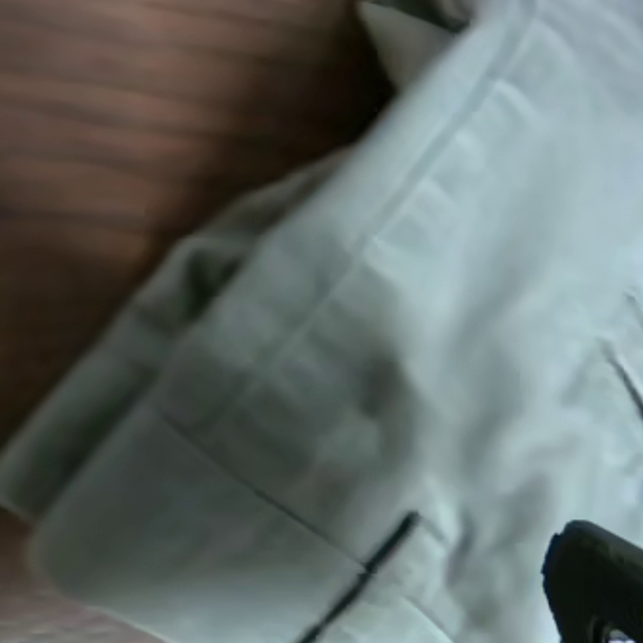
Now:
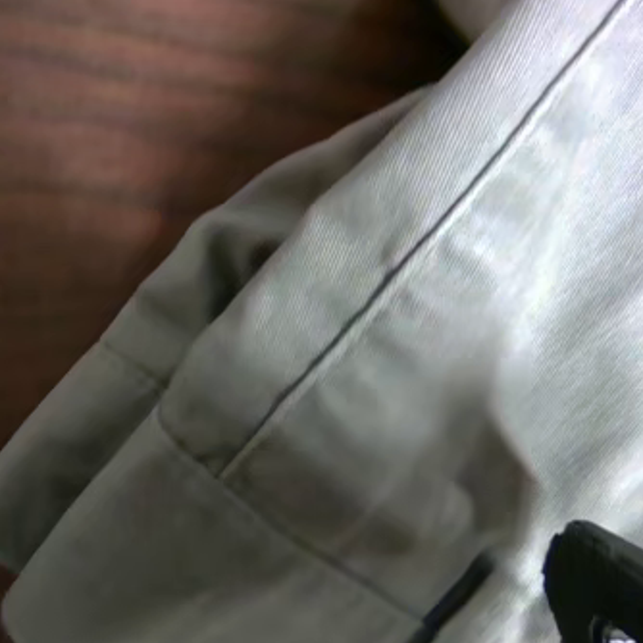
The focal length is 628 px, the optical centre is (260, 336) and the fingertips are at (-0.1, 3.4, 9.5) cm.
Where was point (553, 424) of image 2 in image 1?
[455, 403]
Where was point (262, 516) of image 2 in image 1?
[232, 477]
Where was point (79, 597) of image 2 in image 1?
[91, 541]
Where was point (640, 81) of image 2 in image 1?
[504, 148]
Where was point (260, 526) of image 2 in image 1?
[231, 484]
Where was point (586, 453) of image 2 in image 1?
[484, 425]
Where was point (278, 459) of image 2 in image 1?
[243, 432]
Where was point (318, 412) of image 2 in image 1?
[274, 395]
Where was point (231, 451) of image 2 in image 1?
[207, 426]
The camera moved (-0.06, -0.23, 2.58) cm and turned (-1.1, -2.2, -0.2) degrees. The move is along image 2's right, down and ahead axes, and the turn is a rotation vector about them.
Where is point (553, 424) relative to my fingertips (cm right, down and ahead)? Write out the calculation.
Match in image 1: (455, 403)
Lens distortion: small
Without the rotation = (455, 403) rotated by (1.1, 2.2, 0.2) degrees = (481, 392)
Parallax in x = 481 − 553 = -72 px
Pixels from centre = 481 − 260 = 221 px
Depth = (focal length × move right − pixels from centre × move ahead) ÷ parallax = (628 × (-0.06) − 221 × 2.58) ÷ (-72) = (-37.68 − 570.18) ÷ (-72) = -607.86 ÷ (-72) = 8.4 cm
Right of the camera = (x − centre x) × depth ÷ focal length = (553 − 260) × 8.4 ÷ 628 = 3.9 cm
Down from the camera = (y − centre y) × depth ÷ focal length = (424 − 336) × 8.4 ÷ 628 = 1.2 cm
Offset = (right, down, depth) − fingertips = (3.9, 1.2, 8.4) − (-0.1, 3.4, 9.5) = (4.0, -2.2, -1.1) cm
Would the fingertips close on that exact spot? no
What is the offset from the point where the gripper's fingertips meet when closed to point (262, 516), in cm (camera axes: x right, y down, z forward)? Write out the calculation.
Match in image 1: (232, 477)
Lens distortion: small
Without the rotation = (232, 477) rotated by (1.1, 2.2, 0.2) degrees = (256, 464)
Parallax in y = 464 − 516 = -52 px
Pixels from centre = 464 − 336 = 128 px
Depth = (focal length × move down − pixels from centre × move ahead) ÷ parallax = (628 × (-0.23) − 128 × 2.58) ÷ (-52) = (-144.44 − 330.24) ÷ (-52) = -474.68 ÷ (-52) = 9.1 cm
Right of the camera = (x − centre x) × depth ÷ focal length = (262 − 260) × 9.1 ÷ 628 = 0.0 cm
Down from the camera = (y − centre y) × depth ÷ focal length = (516 − 336) × 9.1 ÷ 628 = 2.6 cm
Offset = (right, down, depth) − fingertips = (0.0, 2.6, 9.1) − (-0.1, 3.4, 9.5) = (0.1, -0.8, -0.4) cm
Would the fingertips close on that exact spot? yes
